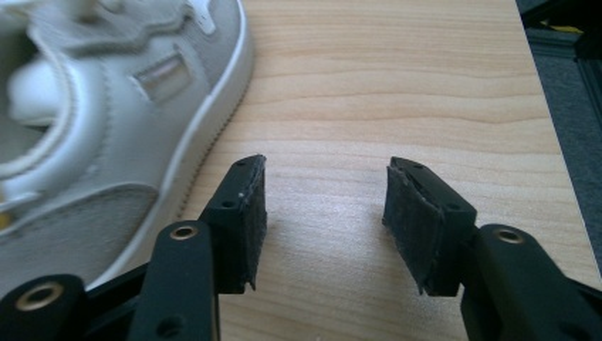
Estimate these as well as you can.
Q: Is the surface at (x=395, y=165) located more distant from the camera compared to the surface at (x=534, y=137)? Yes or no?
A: no
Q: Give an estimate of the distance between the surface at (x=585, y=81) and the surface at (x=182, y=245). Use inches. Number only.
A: 55
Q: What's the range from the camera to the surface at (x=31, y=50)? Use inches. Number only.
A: 4
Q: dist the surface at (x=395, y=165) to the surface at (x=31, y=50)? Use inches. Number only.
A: 5
